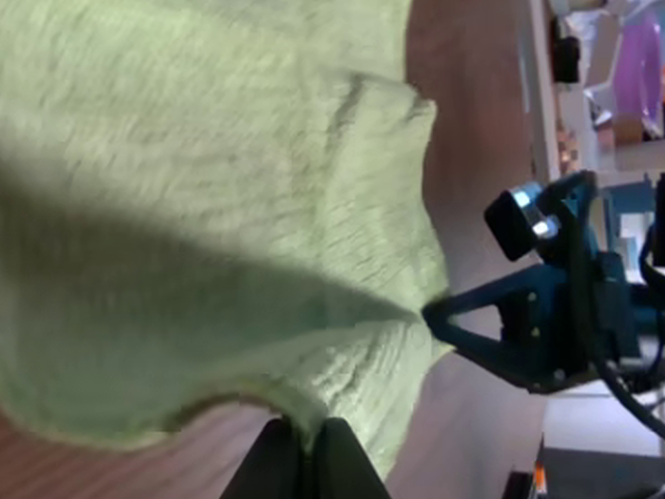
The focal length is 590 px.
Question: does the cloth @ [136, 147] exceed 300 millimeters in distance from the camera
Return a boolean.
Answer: false

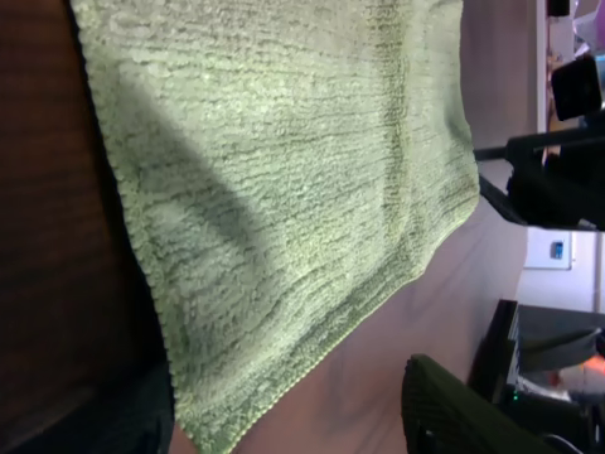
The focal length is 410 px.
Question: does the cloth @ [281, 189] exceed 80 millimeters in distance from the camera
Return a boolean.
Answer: true

